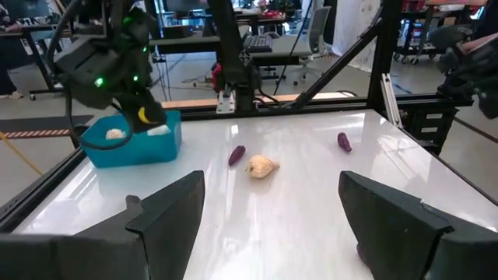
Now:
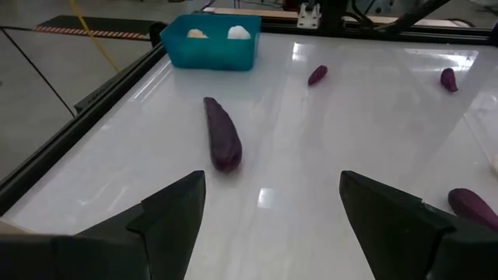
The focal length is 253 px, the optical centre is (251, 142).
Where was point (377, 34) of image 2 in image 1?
[285, 110]
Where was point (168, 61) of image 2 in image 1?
[89, 163]
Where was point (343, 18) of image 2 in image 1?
[254, 101]
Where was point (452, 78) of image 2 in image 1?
[346, 140]
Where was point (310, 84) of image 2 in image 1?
[231, 164]
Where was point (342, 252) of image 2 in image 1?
out of view
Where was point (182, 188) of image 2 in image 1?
on the gripper
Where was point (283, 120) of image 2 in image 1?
[208, 204]
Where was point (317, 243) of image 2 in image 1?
out of view
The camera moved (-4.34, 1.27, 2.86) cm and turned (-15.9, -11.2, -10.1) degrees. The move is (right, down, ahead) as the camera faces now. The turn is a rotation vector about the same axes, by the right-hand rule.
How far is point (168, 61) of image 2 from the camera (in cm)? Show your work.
In image 1: (89, 163)
Lens distortion: small
Corrected for the turn = (89, 163) rotated by (15.9, 11.2, 10.1) degrees = (153, 71)
Shift in x = 153 - 168 = -15 px
Pixels from centre = 153 - 251 = -98 px
Depth = (focal length * move right - pixels from centre * move ahead) / shift = (253 * (-4.34) - (-98) * 2.86) / (-15) = (-1098.02 - (-280.28)) / (-15) = -817.74 / (-15) = 54.5 cm
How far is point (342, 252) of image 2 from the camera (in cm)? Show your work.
In image 1: out of view, so can't triangulate
Depth ~ 24.5 cm
